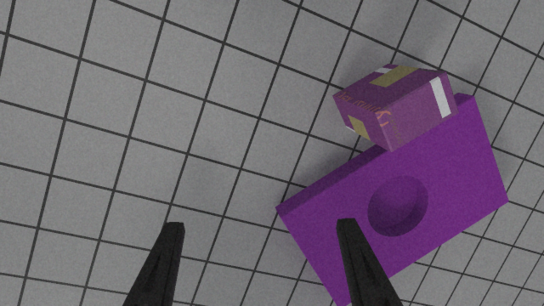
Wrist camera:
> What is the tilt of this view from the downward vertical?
Around 21°
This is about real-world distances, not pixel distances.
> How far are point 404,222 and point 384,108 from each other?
Around 4 in
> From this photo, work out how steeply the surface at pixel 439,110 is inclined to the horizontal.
Around 0°
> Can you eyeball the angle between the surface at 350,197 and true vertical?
Around 90°
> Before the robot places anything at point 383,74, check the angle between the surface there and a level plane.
Around 90°
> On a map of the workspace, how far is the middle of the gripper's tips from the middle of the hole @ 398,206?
Around 4 in
